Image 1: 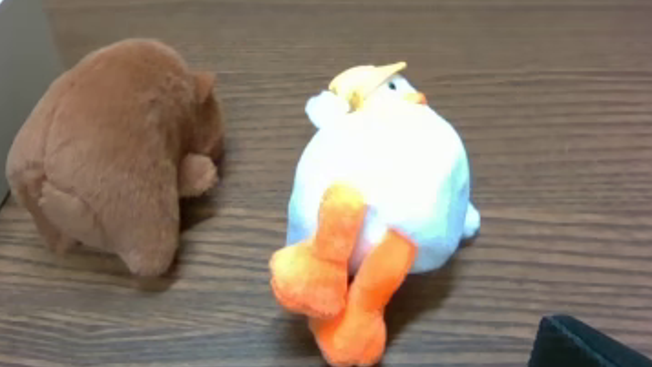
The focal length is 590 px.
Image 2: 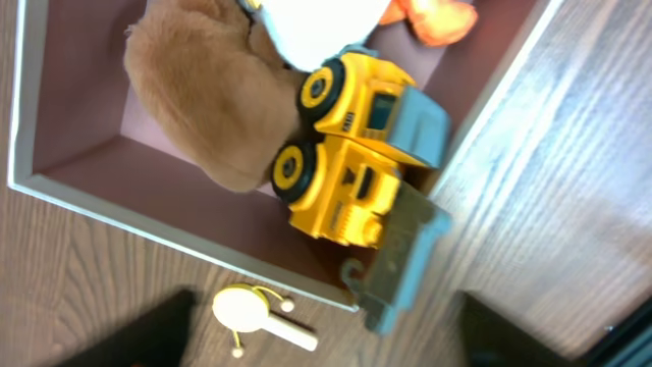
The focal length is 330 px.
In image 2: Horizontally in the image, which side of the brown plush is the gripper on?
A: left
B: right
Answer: B
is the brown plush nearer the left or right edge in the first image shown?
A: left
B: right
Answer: A
